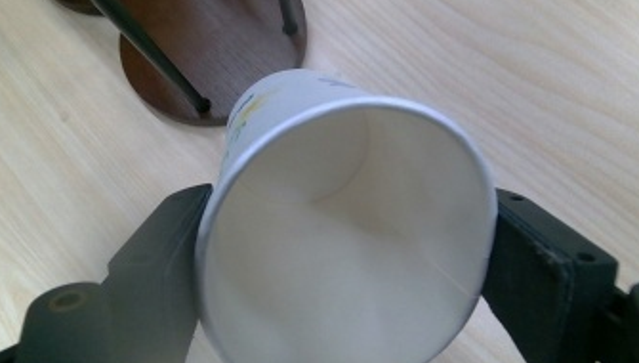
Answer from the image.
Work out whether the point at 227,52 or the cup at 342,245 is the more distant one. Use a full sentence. Of the point at 227,52 and the cup at 342,245, the camera is farther from the point at 227,52.
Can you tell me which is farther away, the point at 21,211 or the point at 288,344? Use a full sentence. Looking at the point at 21,211 and the point at 288,344, the one further back is the point at 21,211.
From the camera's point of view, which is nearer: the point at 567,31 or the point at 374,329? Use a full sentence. Checking the point at 567,31 against the point at 374,329, the one with less depth is the point at 374,329.
